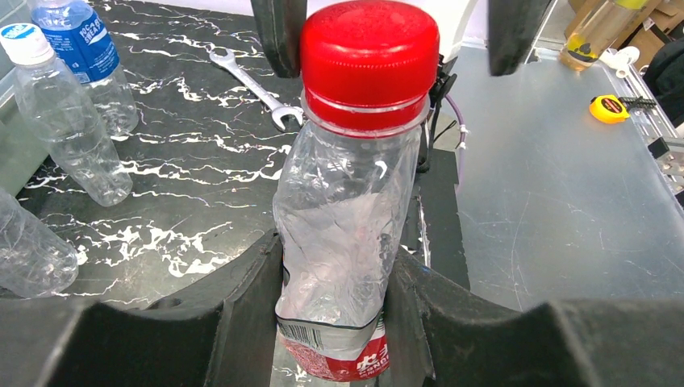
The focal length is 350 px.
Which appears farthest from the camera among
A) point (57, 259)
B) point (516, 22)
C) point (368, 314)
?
point (57, 259)

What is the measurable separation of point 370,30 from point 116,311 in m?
0.067

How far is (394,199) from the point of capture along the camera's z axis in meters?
0.096

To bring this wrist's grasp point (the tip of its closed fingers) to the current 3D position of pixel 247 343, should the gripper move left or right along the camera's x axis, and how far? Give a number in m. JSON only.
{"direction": "left", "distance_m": 0.020}

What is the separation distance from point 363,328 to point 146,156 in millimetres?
468

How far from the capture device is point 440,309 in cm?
6.8

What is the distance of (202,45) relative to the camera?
2.053 ft

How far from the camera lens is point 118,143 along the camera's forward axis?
1.602 feet

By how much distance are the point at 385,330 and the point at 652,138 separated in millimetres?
802

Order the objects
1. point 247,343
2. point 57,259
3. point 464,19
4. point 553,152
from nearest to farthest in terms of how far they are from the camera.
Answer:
point 247,343, point 57,259, point 464,19, point 553,152

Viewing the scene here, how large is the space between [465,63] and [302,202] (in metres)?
0.711

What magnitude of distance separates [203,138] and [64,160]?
185 mm

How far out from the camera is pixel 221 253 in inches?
16.55

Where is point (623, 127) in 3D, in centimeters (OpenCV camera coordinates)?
(54.8, -13.2, 65.6)

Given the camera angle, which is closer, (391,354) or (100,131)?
(391,354)

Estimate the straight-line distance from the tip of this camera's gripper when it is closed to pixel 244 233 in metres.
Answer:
0.312

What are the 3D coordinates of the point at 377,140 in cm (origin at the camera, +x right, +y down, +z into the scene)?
(1.0, -1.3, 8.3)

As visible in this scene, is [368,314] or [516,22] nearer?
[516,22]

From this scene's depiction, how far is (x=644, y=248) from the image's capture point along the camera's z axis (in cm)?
50.8

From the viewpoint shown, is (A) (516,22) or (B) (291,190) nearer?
(A) (516,22)

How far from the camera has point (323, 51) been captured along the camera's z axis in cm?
7.1

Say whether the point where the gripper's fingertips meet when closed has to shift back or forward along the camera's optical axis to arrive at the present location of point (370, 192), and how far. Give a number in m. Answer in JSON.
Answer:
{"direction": "back", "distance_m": 0.058}

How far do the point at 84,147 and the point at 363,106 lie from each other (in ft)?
1.271

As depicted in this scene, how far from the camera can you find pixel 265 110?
0.558 m

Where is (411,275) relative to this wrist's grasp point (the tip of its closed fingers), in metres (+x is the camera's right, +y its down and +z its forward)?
(0.023, 0.004, -0.055)

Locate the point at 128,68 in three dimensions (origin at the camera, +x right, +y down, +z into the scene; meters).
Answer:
(-0.341, -0.211, 0.569)

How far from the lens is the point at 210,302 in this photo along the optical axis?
7.4 cm
